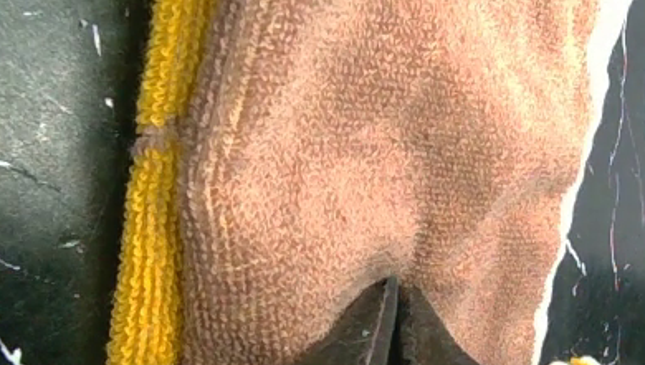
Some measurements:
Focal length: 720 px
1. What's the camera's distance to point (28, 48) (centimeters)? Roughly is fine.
9 centimeters.
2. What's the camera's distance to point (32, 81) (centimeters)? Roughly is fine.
9 centimeters.
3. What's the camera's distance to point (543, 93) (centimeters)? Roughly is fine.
16 centimeters.
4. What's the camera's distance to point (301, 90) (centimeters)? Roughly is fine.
11 centimeters.
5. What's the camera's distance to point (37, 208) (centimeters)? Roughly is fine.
10 centimeters.
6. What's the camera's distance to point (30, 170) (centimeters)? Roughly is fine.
10 centimeters.
